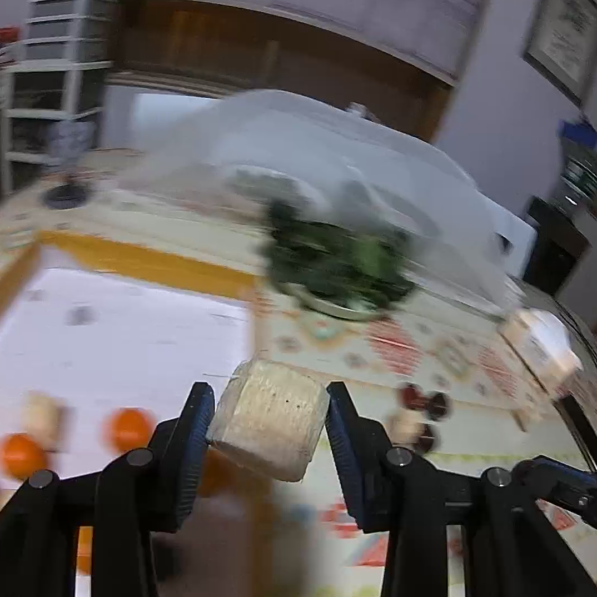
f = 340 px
Sweeping the pale beige chunk at (272, 426) closer to the tissue pack at (538, 343): fingers go on which side of the pale beige chunk at (272, 426), left or right, in the camera view? left
If the pale beige chunk at (272, 426) tows the tissue pack at (538, 343) behind it, which way is the pair heading in the image, right or left? left
Which of the tissue pack at (538, 343) or the pale beige chunk at (272, 426) could the wrist camera touch with a longer straight move? the tissue pack
Suppose a depth-based mist overlay is applied to the picture. Which of the tissue pack at (538, 343) or the pale beige chunk at (272, 426) would be hidden less by the mist? the pale beige chunk
